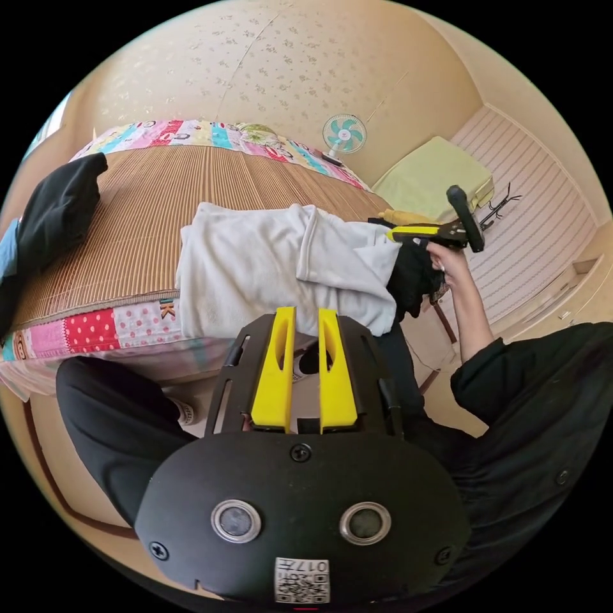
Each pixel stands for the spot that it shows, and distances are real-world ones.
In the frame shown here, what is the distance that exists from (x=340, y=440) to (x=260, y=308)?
243 mm

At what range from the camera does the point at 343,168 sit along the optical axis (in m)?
1.258

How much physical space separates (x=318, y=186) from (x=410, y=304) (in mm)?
641

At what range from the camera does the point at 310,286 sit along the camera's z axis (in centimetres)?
33.1

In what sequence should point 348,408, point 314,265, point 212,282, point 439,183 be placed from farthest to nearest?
point 439,183 → point 314,265 → point 212,282 → point 348,408

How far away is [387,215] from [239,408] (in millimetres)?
801

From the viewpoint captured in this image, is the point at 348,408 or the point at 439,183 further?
the point at 439,183

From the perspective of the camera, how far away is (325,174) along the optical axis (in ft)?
2.915

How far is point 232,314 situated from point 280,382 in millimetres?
190

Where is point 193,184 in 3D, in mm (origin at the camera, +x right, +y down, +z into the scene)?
(-326, -363, 366)

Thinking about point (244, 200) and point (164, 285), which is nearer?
point (164, 285)

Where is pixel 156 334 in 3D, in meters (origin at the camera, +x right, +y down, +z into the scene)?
(-0.243, 0.034, 0.223)

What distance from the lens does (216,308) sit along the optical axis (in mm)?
228

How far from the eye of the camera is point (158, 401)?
25.7cm

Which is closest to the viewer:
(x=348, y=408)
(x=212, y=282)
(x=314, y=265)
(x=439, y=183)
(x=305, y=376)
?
(x=348, y=408)

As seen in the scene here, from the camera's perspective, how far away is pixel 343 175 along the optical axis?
43.14 inches

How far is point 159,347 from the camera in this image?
23.5 centimetres

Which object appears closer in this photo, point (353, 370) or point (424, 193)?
point (353, 370)

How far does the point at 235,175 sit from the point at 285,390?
67.7cm

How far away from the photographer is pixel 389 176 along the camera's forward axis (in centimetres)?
174.2

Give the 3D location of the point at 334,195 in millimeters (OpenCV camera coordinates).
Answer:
(117, -552, 733)

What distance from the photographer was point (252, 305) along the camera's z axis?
0.865 ft

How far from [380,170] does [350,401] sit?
257.4 cm
